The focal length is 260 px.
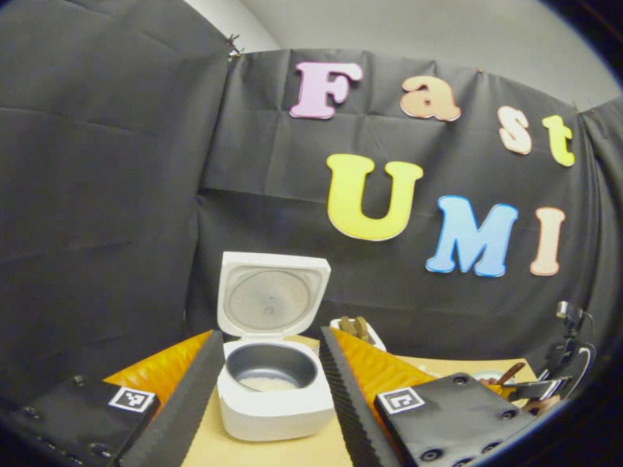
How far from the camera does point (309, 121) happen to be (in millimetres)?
970

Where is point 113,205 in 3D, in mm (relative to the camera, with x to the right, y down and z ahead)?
(-614, -92, 619)

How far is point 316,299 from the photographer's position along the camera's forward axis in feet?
2.089

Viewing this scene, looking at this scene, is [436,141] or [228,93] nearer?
[436,141]

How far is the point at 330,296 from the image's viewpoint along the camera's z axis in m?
0.960

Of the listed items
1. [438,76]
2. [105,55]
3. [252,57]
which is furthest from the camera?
[252,57]

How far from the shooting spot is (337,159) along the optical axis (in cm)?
93.8

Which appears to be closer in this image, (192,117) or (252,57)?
(192,117)

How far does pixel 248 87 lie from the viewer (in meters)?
1.026

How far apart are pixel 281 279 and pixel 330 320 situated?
1.586 ft

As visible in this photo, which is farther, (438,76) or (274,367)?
(438,76)

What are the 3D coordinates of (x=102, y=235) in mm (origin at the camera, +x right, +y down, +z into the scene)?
(-635, 19, 592)

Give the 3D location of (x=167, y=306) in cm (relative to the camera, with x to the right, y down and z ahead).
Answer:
(-59.2, 36.2, 91.2)

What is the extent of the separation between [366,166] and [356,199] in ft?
0.491

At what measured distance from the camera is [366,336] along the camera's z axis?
2.272 feet

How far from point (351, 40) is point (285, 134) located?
7.584 ft

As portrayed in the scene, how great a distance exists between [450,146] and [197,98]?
1075mm

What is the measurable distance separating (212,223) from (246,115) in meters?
0.577

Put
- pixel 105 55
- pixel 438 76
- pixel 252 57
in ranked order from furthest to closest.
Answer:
pixel 252 57 > pixel 438 76 > pixel 105 55

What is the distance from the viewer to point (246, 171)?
1.005m

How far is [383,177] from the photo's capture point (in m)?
0.913

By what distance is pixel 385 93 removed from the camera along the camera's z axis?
898 mm

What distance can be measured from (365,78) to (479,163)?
0.632m
